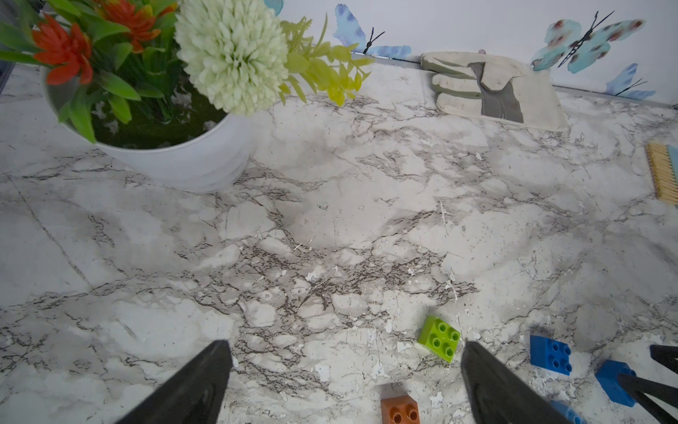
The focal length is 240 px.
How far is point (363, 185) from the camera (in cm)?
30.5
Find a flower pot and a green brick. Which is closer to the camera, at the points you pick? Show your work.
Flower pot: pixel (201, 165), depth ≈ 18.9 cm
Green brick: pixel (439, 336), depth ≈ 25.0 cm
Depths: 18.9 < 25.0
Closer to the camera: flower pot
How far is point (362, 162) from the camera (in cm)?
31.5
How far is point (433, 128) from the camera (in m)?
0.35
